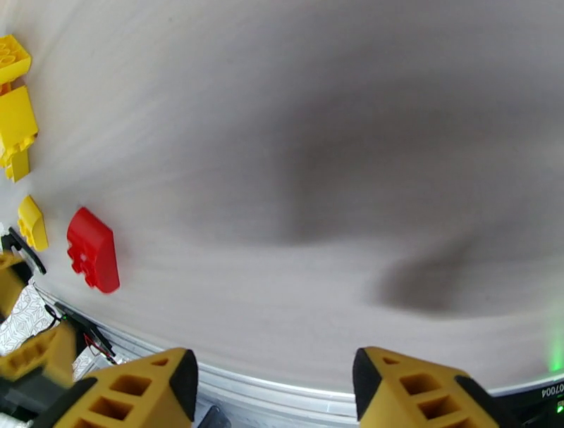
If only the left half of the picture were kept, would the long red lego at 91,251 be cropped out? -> No.
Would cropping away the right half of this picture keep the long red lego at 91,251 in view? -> Yes.
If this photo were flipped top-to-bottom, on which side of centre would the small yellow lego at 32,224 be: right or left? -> Left.
